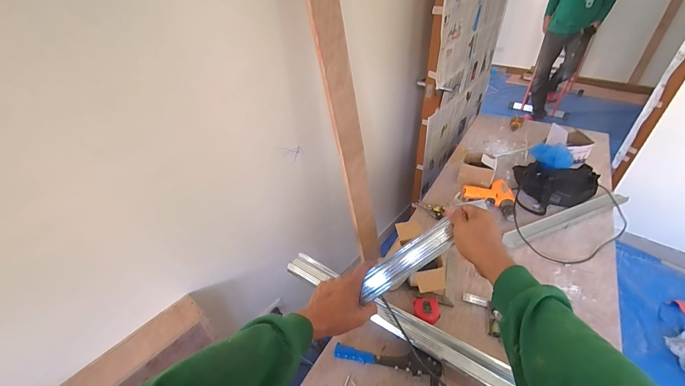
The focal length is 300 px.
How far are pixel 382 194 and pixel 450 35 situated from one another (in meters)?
0.798

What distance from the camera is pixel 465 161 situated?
1.167 meters

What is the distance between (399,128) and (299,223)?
0.684 metres

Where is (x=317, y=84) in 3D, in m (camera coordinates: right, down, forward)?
(-0.078, -0.344, 0.945)

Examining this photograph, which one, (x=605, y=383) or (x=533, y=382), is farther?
(x=533, y=382)

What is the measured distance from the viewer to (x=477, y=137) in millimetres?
1434

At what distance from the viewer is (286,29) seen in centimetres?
80.6

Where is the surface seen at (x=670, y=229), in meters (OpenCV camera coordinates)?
(1.782, 0.197, 1.618)

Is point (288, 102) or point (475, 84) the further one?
point (475, 84)

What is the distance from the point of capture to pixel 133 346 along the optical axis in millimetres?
771

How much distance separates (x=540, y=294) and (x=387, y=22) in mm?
1082

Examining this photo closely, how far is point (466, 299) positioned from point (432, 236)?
371 mm

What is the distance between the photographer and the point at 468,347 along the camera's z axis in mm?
672

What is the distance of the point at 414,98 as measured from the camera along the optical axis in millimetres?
1419

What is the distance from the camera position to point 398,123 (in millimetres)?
1436

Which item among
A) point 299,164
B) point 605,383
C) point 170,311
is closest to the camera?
point 605,383

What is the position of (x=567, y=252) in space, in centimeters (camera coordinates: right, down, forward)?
(67.8, 17.9, 89.6)

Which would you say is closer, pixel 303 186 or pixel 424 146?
pixel 303 186

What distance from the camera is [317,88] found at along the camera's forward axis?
37.42 inches

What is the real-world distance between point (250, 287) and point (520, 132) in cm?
138.6

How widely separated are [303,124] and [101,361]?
0.840 meters

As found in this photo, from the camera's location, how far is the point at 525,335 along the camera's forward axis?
331mm

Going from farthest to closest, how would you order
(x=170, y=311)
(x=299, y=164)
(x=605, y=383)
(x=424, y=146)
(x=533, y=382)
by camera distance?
(x=424, y=146) > (x=299, y=164) > (x=170, y=311) > (x=533, y=382) > (x=605, y=383)
